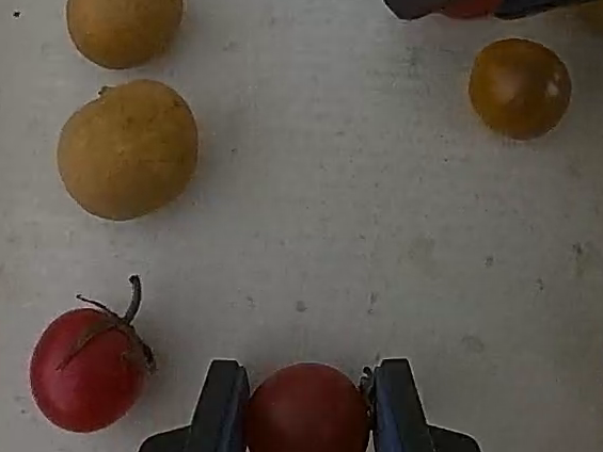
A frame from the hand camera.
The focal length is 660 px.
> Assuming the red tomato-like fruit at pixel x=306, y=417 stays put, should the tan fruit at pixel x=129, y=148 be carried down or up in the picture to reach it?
Down
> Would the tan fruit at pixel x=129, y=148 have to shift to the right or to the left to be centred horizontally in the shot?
Right
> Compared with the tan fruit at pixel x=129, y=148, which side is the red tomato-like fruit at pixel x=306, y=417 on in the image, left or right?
Right
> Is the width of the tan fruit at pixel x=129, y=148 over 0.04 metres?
No
